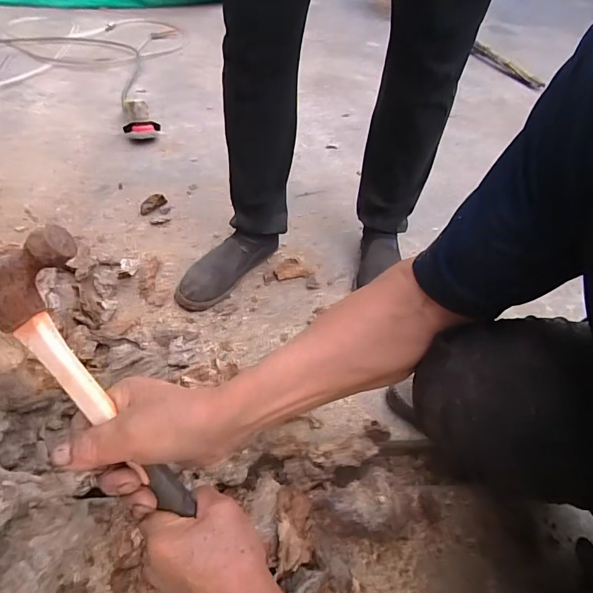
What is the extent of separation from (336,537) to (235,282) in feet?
1.625

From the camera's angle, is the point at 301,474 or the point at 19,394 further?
the point at 301,474

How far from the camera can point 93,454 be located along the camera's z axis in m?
0.303

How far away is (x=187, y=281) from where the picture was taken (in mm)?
815

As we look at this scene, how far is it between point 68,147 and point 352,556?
1.266 metres

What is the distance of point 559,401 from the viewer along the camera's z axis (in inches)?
11.18

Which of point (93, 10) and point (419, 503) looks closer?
point (419, 503)

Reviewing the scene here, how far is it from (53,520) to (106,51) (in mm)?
1985

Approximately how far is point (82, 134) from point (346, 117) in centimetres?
88.3

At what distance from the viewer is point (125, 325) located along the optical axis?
777 mm

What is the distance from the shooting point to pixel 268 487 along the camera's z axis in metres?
0.590

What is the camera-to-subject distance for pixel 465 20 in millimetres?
628

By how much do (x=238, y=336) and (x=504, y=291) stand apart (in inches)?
21.11

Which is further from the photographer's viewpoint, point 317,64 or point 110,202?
point 317,64

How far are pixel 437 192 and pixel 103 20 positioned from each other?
1.920 m

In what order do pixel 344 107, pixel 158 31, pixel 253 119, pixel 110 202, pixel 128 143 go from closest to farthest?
pixel 253 119 → pixel 110 202 → pixel 128 143 → pixel 344 107 → pixel 158 31

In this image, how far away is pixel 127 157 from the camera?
1.204 meters

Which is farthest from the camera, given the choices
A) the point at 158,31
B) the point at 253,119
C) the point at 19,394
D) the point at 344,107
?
the point at 158,31

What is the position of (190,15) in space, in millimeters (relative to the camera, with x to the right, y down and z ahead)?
(-574, -1518, 2250)

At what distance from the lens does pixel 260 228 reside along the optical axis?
844mm

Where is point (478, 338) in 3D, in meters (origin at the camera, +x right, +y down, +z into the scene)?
(0.154, 0.035, 0.350)

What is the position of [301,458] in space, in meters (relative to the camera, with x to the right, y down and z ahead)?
(0.008, 0.239, 0.614)

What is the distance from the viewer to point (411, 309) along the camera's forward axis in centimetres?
37.3
